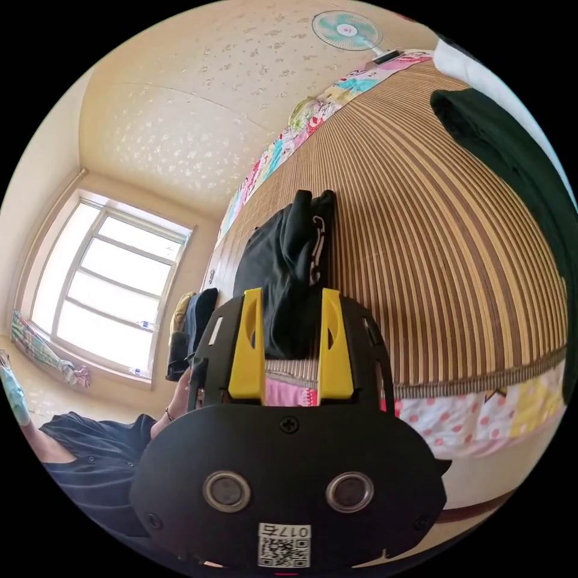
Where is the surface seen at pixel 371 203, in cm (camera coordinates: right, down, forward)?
(11.5, -12.9, 20.3)

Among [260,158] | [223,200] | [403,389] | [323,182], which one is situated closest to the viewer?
[403,389]

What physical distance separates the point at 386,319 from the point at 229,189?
6.647 ft

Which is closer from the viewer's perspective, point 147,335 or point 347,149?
point 347,149

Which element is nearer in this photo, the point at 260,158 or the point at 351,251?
the point at 351,251

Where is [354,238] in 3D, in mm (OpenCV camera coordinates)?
(88, -78, 213)

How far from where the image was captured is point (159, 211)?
1.579 m

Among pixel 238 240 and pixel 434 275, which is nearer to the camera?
pixel 434 275

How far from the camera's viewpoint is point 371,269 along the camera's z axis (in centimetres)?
18.0

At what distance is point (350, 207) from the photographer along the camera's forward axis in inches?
9.26

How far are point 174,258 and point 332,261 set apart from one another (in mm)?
2258

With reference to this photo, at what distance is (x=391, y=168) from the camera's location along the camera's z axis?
185 millimetres

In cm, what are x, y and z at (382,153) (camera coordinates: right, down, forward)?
(15.7, -24.1, 20.3)

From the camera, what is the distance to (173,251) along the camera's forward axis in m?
1.849

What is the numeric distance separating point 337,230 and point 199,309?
70.4 cm

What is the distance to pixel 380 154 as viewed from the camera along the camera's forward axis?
0.205m

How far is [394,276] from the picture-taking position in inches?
6.13

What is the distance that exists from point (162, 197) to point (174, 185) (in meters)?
0.301

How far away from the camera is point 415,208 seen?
14.8 centimetres

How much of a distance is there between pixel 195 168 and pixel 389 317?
2.066m

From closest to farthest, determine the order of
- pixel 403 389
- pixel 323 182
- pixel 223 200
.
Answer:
1. pixel 403 389
2. pixel 323 182
3. pixel 223 200

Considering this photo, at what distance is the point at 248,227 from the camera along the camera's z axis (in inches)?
26.71

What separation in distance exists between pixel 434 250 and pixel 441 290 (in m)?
0.042
